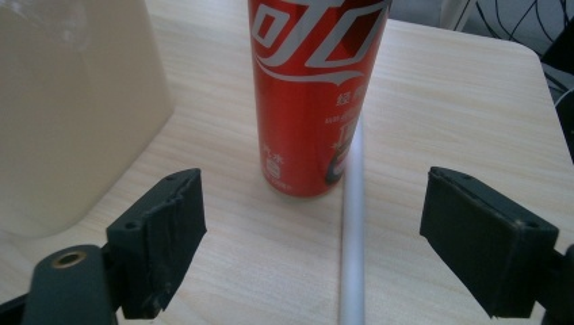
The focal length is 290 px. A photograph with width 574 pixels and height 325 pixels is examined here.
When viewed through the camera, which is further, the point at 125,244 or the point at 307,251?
the point at 307,251

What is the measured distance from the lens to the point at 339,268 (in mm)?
166

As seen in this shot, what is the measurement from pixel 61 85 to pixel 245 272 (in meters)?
0.132

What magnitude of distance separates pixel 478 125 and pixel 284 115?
0.624 ft

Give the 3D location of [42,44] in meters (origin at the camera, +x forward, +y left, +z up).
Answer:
(0.124, 0.103, 0.051)

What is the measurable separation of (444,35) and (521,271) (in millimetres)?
334

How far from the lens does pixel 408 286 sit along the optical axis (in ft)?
0.531

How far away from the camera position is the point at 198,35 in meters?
0.314

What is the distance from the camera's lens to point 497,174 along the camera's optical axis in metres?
0.210

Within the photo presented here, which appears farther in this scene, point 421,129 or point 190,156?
point 421,129

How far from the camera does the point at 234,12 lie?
347 millimetres

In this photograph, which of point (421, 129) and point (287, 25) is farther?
point (421, 129)

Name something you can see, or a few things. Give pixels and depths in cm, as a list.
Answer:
- red soda can (312, 87): 12.1 cm
- cream square bin (67, 107): 14.6 cm

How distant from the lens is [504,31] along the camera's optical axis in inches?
61.68

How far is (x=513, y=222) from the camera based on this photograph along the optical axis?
0.064 metres

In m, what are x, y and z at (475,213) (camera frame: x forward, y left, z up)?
(0.073, -0.048, -0.012)

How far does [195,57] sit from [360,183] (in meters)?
0.204

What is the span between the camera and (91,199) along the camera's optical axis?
0.595 ft
